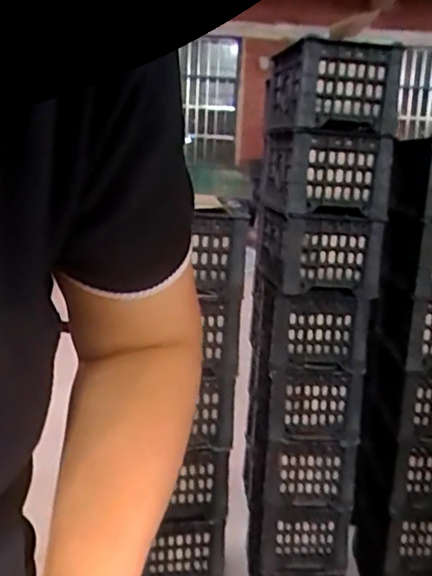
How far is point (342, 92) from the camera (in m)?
1.159
